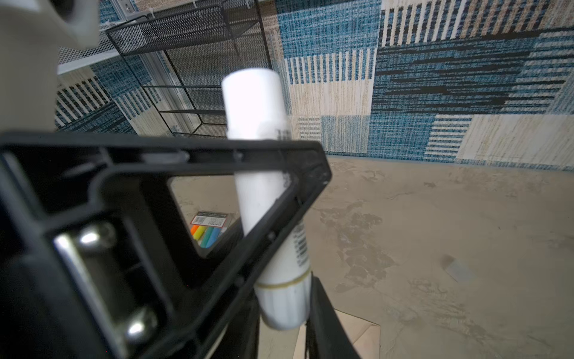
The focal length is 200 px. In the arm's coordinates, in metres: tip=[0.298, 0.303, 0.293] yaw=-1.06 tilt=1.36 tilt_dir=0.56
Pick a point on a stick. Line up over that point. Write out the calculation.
Stick: pixel (254, 105)
Spot straight below the gripper: (281, 292)
Error right in the image ≈ 0.005 m, after correcting for the viewing angle (in raw pixels, the point is left of the landing spot)
Error up in the image ≈ 0.029 m
Image right, in the arm's axes = (cos(yaw), sin(yaw)) = (cos(-1.06), sin(-1.06)) = (0.489, -0.872)
Image up, in the arm's axes = (-sin(yaw), cos(yaw)) = (0.872, 0.489)
Move = error right × image right + error up × image up = 0.005 × (0.489, -0.872) + 0.029 × (0.872, 0.489) = (0.028, 0.010) m
Goal = tip + move = (0.298, 0.303) + (0.028, 0.010) = (0.326, 0.313) m
Distance to move = √(0.028² + 0.010²) = 0.030 m
Lined up already (within 0.02 m)? 0.030 ≥ 0.02, so no
